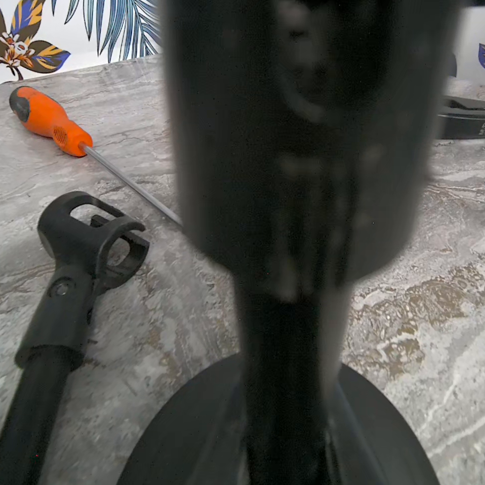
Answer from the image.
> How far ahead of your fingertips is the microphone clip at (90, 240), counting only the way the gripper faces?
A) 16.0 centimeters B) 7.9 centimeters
B
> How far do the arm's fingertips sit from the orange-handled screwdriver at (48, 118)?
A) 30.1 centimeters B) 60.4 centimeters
A
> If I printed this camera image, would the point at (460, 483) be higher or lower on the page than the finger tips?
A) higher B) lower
B
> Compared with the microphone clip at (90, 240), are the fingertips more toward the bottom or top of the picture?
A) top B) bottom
B
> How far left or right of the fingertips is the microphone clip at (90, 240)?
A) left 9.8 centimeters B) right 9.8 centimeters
A
